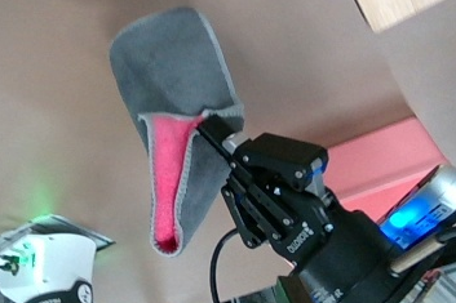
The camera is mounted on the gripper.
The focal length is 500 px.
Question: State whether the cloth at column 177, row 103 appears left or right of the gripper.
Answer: Right

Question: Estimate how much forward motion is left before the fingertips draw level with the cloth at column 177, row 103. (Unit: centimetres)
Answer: 32.6 centimetres

